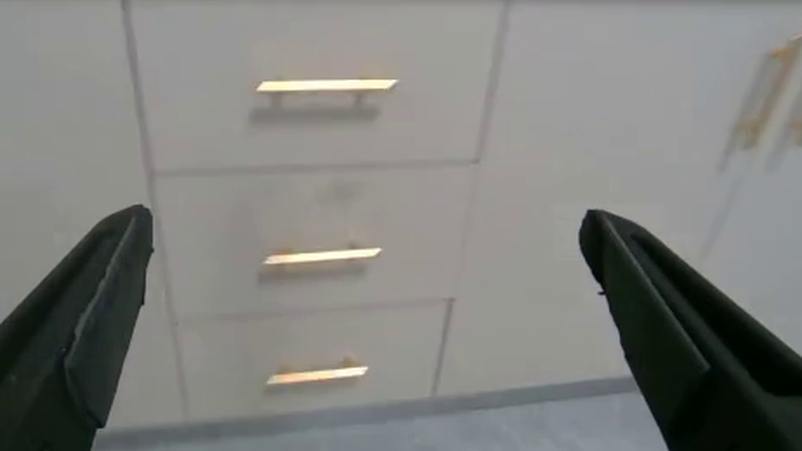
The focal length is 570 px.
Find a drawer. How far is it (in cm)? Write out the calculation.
Pixel: (233, 33)
Edge pixels: (139, 74), (488, 74)
Span in the image = 488 - 139 = 349 px
Real span ≈ 40.0 cm
Depth = focal length * real span / span in the image = 570 * 40.0 / 349 = 65.3 cm
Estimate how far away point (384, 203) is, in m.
0.762
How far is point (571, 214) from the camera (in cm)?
82.8
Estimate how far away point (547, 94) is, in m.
0.707
